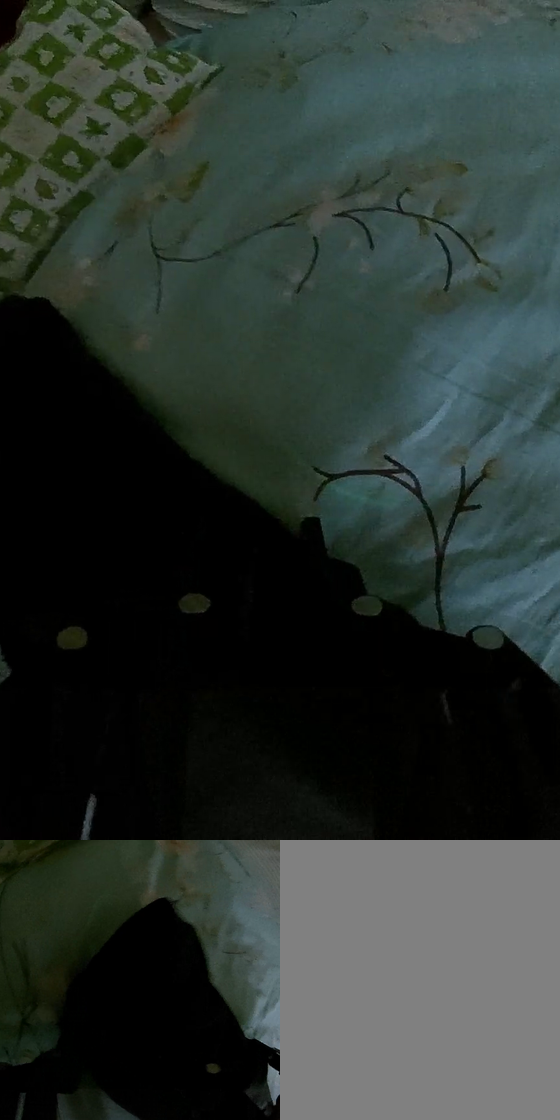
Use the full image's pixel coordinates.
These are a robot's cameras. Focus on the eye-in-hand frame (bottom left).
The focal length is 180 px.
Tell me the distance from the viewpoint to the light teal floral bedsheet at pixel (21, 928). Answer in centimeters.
It's roughly 12.6cm from the lens.
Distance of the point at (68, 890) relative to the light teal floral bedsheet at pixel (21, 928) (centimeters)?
Roughly 6.0cm in a straight line.
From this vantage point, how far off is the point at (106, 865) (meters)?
I'd say 0.177m.
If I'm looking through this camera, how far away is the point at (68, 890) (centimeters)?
Roughly 15.2cm.
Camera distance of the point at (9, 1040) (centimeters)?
The point at (9, 1040) sits about 10.6cm away.
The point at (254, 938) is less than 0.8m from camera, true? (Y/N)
Y
